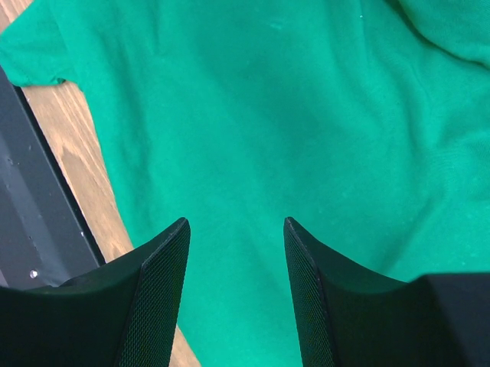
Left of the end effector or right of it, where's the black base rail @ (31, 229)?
left
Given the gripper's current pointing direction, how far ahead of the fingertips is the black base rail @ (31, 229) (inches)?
3 in
